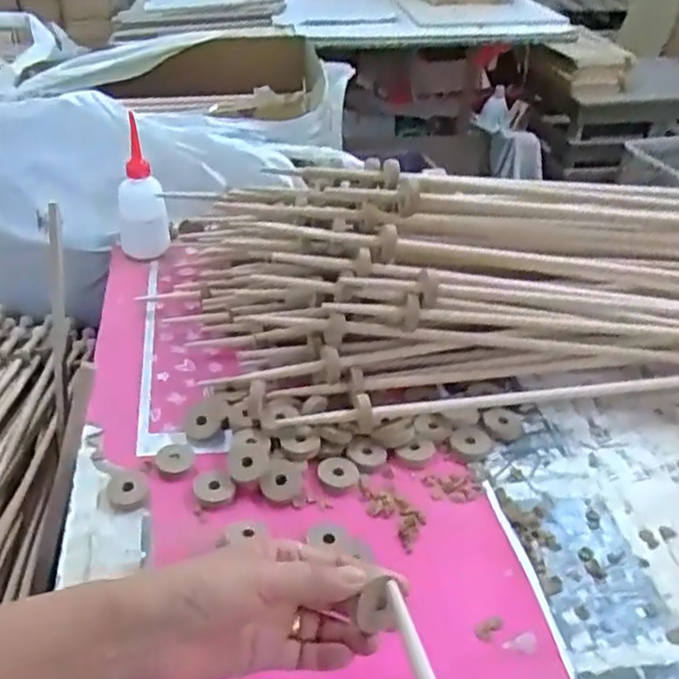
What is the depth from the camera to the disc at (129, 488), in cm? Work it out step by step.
Opposite edges: (105, 491), (148, 491)
Actual span parallel to the image plane ≈ 3.6 cm
Span in pixels = 148 − 105 = 43 px
Focal length ≈ 710 px
Distance = focal length × actual span / span in pixels = 710 × 3.6 / 43 = 59.4 cm
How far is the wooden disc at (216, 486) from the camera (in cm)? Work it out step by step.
Opposite edges: (192, 489), (235, 489)
Actual span parallel to the image plane ≈ 3.6 cm
Span in pixels = 235 − 192 = 43 px
Distance = focal length × actual span / span in pixels = 710 × 3.6 / 43 = 59.4 cm
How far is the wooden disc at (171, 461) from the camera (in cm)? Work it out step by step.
Opposite edges: (153, 459), (194, 459)
Actual span parallel to the image plane ≈ 3.5 cm
Span in pixels = 194 − 153 = 41 px
Distance = focal length × actual span / span in pixels = 710 × 3.5 / 41 = 60.6 cm
